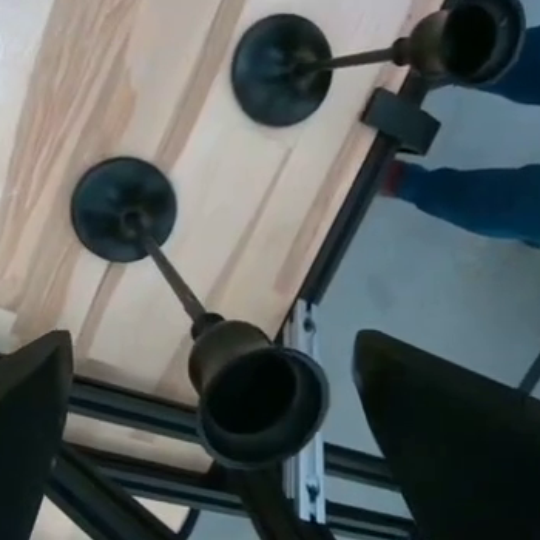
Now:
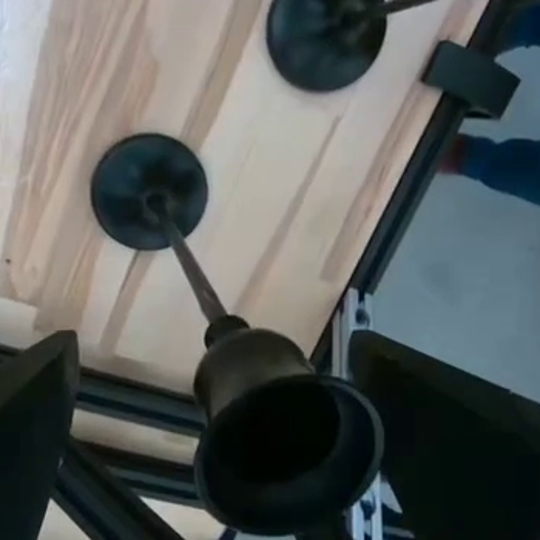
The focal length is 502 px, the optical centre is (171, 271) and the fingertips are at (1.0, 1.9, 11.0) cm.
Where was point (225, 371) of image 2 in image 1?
[213, 351]
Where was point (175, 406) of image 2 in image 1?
[143, 406]
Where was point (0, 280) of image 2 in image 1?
out of view
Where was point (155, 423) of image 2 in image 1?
[125, 422]
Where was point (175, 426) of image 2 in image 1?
[144, 424]
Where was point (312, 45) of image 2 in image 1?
[270, 87]
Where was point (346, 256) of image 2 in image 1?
[296, 270]
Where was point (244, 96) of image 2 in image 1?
[210, 127]
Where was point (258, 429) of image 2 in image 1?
[242, 392]
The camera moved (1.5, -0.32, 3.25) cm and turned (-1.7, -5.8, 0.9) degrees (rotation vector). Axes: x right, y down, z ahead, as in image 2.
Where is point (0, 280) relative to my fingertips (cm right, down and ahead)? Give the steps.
Same point in image 1: out of view, so can't triangulate
Estimated depth ≈ 30.8 cm
Right of the camera = (x - centre x) * depth / focal length = (0 - 171) * 30.8 / 502 = -10.5 cm
Down from the camera = (y - centre y) * depth / focal length = (280 - 271) * 30.8 / 502 = 0.6 cm
From the fingertips = (right, down, depth) - fingertips = (-10.5, 0.6, 30.8) - (1.0, 1.9, 11.0) = (-11.5, -1.3, 19.8) cm
Would closing now pinch that exact spot? no
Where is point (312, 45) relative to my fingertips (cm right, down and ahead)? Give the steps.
Same point in image 1: (270, 87)
Lens distortion: small
Corrected for the turn = (270, 87) rotated by (1.7, 5.8, -0.9) degrees = (322, 63)
Parallax in y = 63 - 45 = 18 px
Pixels from centre = 63 - 271 = -208 px
Depth = (focal length * move down - pixels from centre * move ahead) / parallax = (502 * (-0.32) - (-208) * 3.25) / 18 = (-160.64 - (-676)) / 18 = 515.36 / 18 = 28.6 cm
Right of the camera = (x - centre x) * depth / focal length = (312 - 171) * 28.6 / 502 = 8.0 cm
Down from the camera = (y - centre y) * depth / focal length = (45 - 271) * 28.6 / 502 = -12.9 cm
From the fingertips = (right, down, depth) - fingertips = (8.0, -12.9, 28.6) - (1.0, 1.9, 11.0) = (7.0, -14.8, 17.6) cm
Would closing now pinch that exact spot? no
